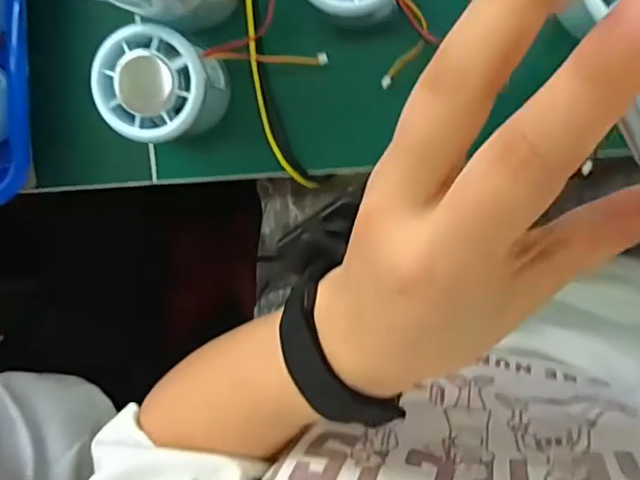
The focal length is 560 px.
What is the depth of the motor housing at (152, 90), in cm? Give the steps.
Opposite edges: (90, 83), (230, 83)
True span ≈ 7.5 cm
Span in pixels = 230 − 90 = 140 px
Distance = focal length × true span / span in pixels = 560 × 7.5 / 140 = 30.0 cm
